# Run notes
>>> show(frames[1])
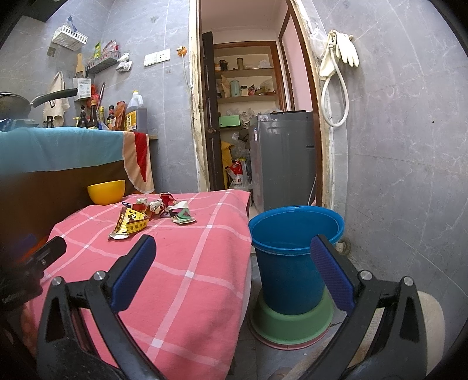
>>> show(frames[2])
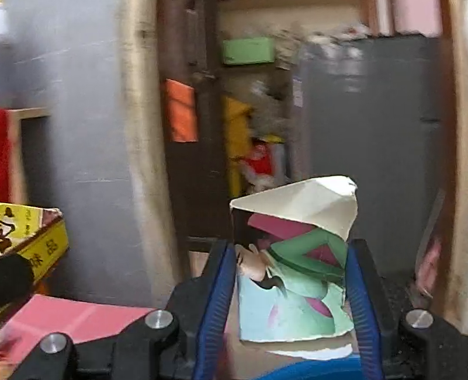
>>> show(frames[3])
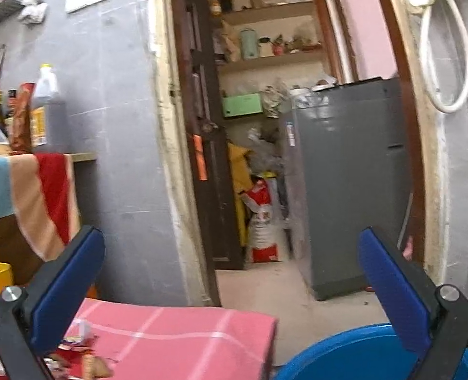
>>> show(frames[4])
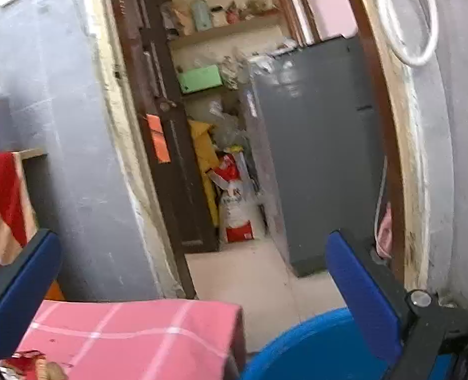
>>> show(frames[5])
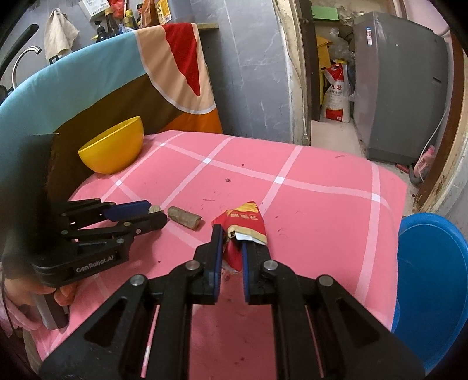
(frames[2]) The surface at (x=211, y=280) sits 9.9 centimetres from the camera.
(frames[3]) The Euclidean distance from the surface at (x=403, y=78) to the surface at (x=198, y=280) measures 83.9 centimetres.
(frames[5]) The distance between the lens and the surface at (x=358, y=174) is 15.6 centimetres.
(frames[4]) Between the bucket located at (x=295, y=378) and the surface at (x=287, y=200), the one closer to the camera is the bucket located at (x=295, y=378).
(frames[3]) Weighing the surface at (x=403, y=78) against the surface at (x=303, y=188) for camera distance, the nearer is the surface at (x=403, y=78).
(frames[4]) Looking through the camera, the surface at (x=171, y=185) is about 157.2 centimetres away.
